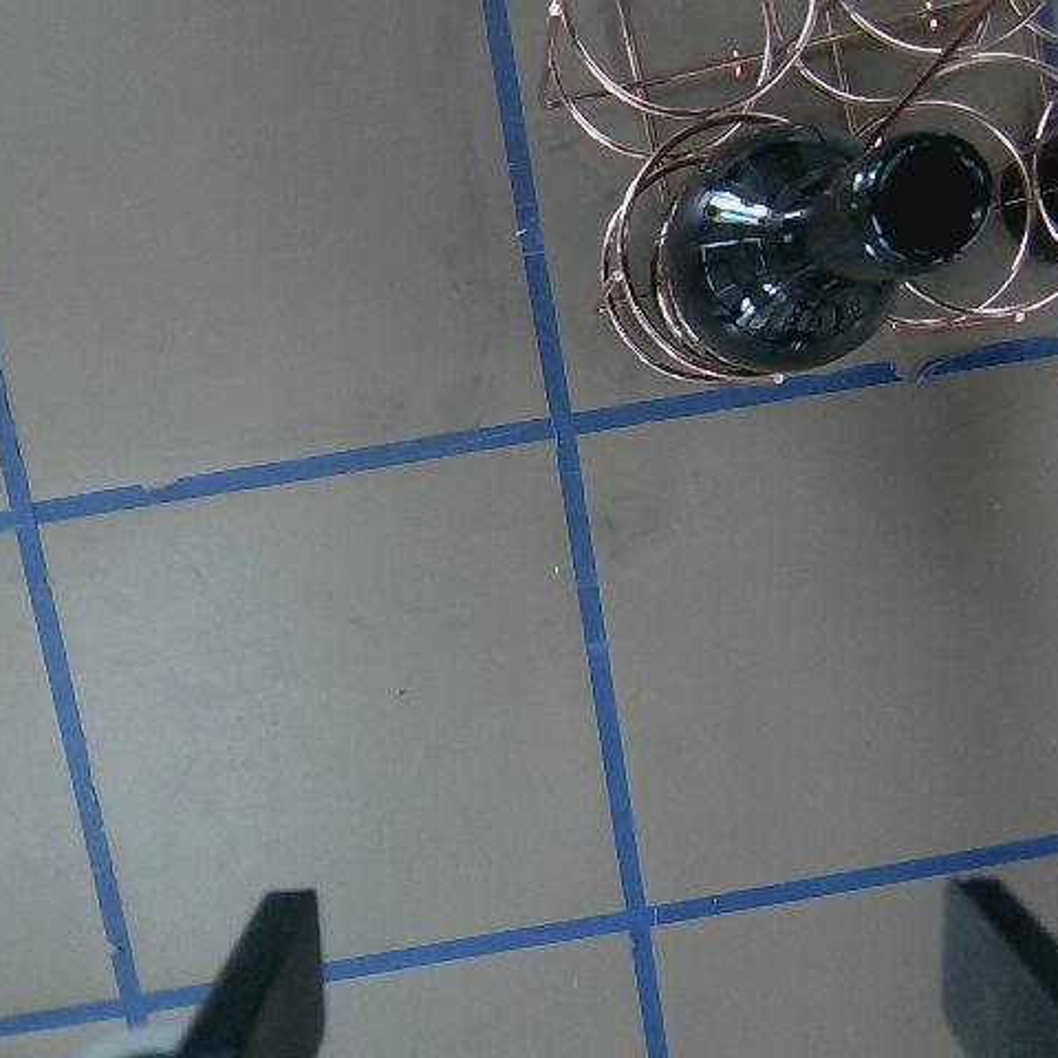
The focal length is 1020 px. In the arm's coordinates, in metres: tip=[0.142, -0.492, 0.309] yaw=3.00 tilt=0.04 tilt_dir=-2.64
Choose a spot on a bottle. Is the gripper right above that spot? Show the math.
Bottle: at (796, 232)
Going straight down, the gripper lands at: (558, 607)
Error right in the image ≈ 0.058 m
Error up in the image ≈ 0.127 m
Image right, in the arm's axes = (cos(yaw), sin(yaw)) = (cos(3.00), sin(3.00)) = (-0.990, 0.141)
Image up, in the arm's axes = (-sin(yaw), cos(yaw)) = (-0.141, -0.990)
Move = error right × image right + error up × image up = 0.058 × (-0.990, 0.141) + 0.127 × (-0.141, -0.990) = (-0.075, -0.118) m
Target = tip + move = (0.142, -0.492) + (-0.075, -0.118) = (0.067, -0.610) m
Length of the move = √((-0.075)² + (-0.118)²) = 0.140 m
Lined up (within 0.02 m)? 0.140 ≥ 0.02, so no
